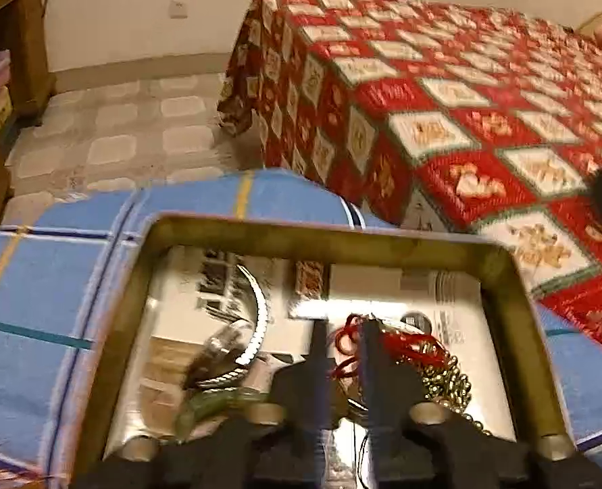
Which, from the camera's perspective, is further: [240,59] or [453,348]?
[240,59]

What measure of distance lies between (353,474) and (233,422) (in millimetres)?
118

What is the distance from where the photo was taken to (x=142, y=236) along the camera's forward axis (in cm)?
19.9

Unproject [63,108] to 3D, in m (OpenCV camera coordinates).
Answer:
(-1.110, -0.605, 1.621)

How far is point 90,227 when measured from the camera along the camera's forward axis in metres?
0.262

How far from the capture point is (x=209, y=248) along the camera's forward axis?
9.24 inches

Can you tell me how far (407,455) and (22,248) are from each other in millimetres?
273

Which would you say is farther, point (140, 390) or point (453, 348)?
point (453, 348)

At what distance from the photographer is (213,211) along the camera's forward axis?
286mm

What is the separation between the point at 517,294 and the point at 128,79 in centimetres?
208.5

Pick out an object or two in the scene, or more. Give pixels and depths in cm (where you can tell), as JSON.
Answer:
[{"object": "red string bracelet", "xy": [407, 344]}, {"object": "shallow brass-rimmed box", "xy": [328, 236], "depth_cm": 22.3}, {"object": "silver watch", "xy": [240, 340], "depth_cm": 20.9}, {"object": "gold bead chain", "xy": [447, 381]}, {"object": "green bangle", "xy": [207, 411]}, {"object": "red patterned cover", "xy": [505, 124], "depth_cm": 46.1}]

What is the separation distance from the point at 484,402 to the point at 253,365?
0.398 feet

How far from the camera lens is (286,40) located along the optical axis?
0.798 m

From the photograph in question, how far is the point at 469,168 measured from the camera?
0.394m

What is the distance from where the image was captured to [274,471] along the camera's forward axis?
7.0 cm

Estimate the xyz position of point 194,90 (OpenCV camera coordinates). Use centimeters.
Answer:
(-50.4, -70.5, 179.9)

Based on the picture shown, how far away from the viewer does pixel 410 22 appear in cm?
86.9

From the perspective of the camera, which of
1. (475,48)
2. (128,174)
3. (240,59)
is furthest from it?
(128,174)
